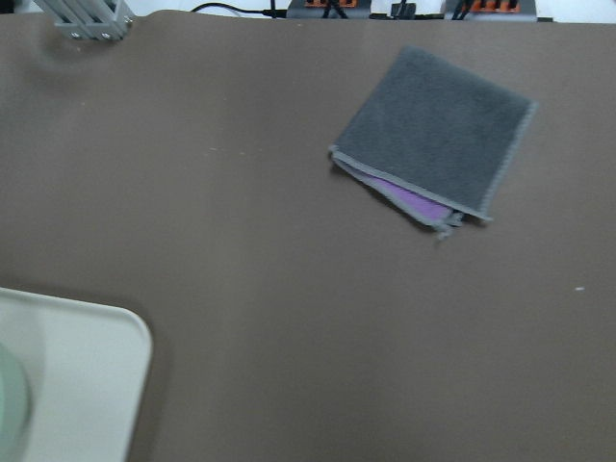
Pixel (474,72) lies at roughly 37.8 centimetres from the camera.
Going straight from pixel (575,397) to pixel (300,78) covers 33.3 centimetres.
From the viewpoint of this photo, pixel (168,89) is 42.0 centimetres away.
The z-distance from the camera to pixel (575,397) is 31.3 centimetres.
